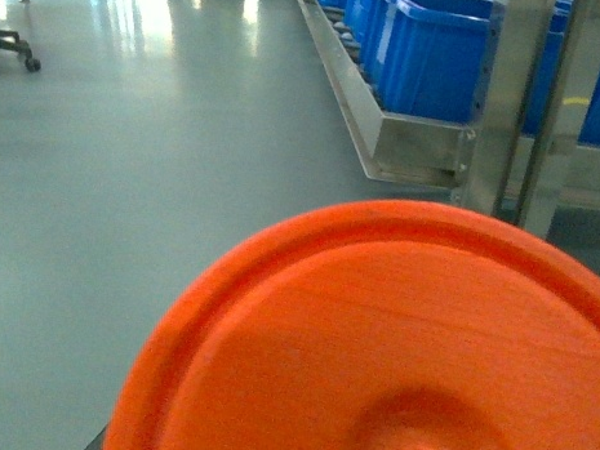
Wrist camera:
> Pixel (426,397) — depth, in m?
Looks like 0.077 m.
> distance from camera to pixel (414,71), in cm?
I'd say 79.1 cm.
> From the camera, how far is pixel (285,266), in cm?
It's roughly 8.1 cm from the lens.
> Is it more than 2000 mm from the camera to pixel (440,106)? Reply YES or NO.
NO.
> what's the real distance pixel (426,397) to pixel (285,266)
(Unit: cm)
About 2.9 cm apart.
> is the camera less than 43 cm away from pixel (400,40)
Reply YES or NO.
NO.
